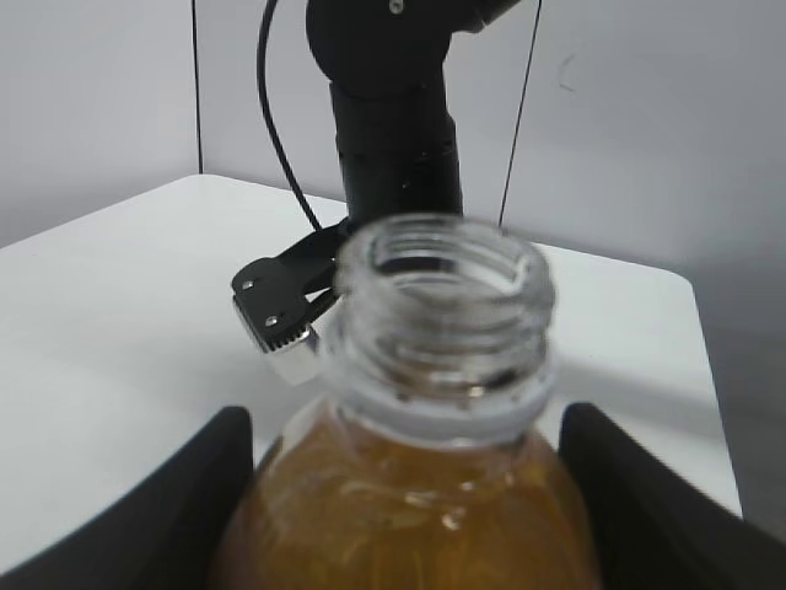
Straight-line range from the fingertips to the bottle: 4 centimeters.
